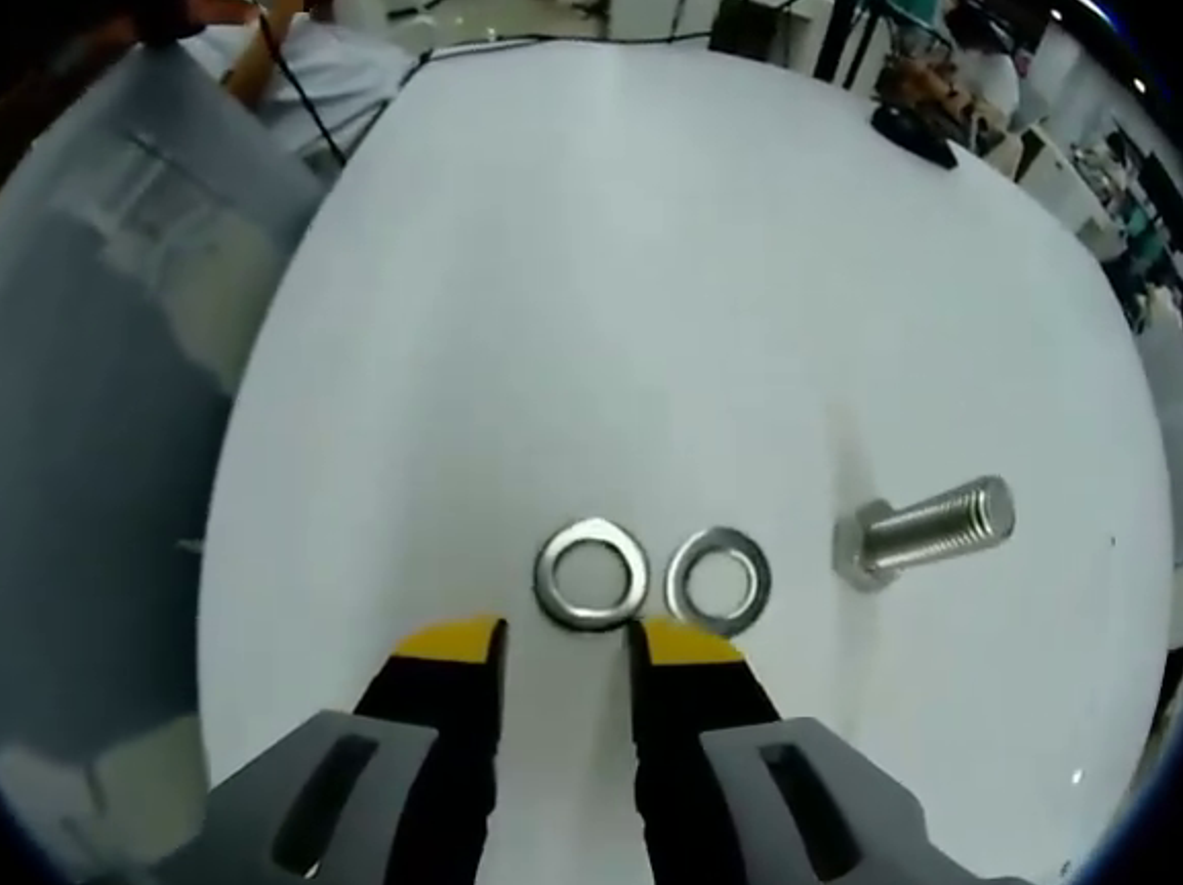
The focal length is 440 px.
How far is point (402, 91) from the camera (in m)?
0.256
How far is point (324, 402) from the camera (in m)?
0.152
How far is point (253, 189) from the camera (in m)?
0.169
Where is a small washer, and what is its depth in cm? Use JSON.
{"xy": [587, 533], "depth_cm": 12.9}
